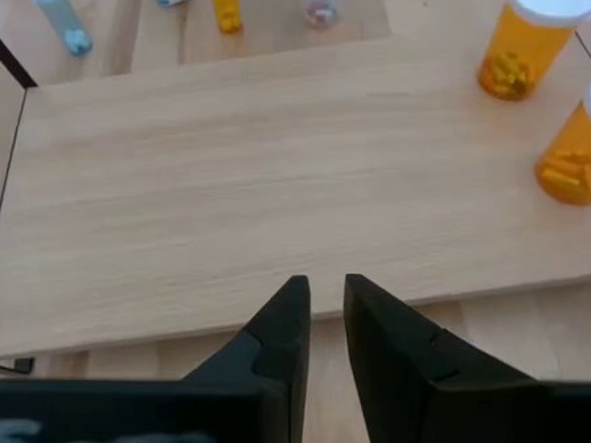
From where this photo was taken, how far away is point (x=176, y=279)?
0.237 m.

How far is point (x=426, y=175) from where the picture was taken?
0.261 m.

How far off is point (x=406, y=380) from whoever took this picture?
0.066 m.

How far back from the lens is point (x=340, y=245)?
0.243 m.

